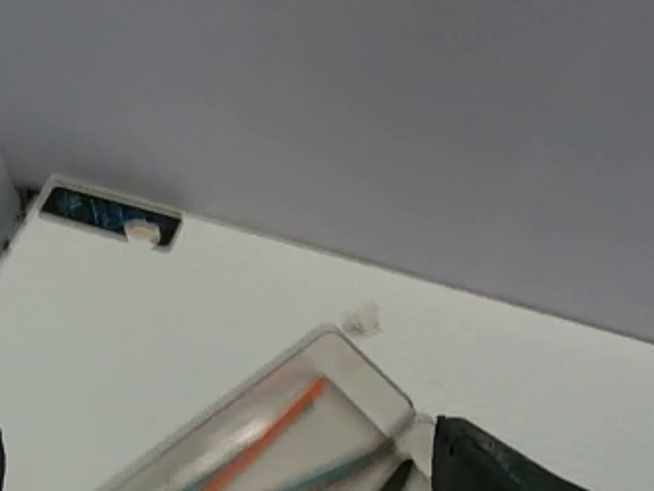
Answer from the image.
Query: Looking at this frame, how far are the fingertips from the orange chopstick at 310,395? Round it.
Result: 37 centimeters.
